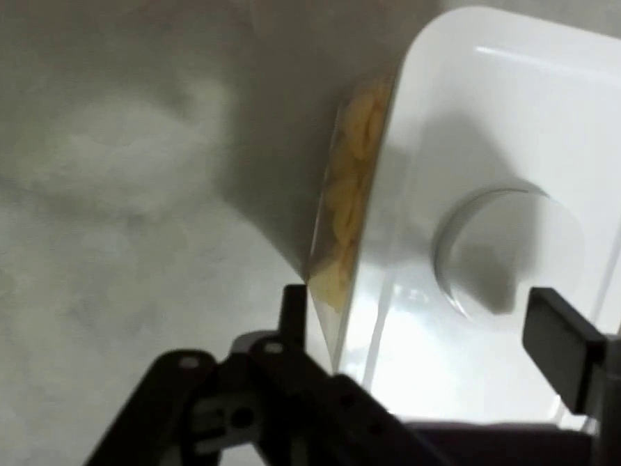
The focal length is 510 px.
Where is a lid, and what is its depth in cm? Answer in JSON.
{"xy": [539, 109], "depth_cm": 17.0}
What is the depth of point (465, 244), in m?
0.17
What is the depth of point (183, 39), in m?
0.30
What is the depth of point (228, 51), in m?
0.31
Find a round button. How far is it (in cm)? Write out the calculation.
Position in the image: (512, 239)
Endpoints: (447, 295), (571, 214)
Size in pixels = √((571 − 447)² + (295 − 214)²) = 148 px
Real size ≈ 5.0 cm
Depth = focal length × real size ÷ size in pixels = 510 × 5.0 ÷ 148 = 17.2 cm
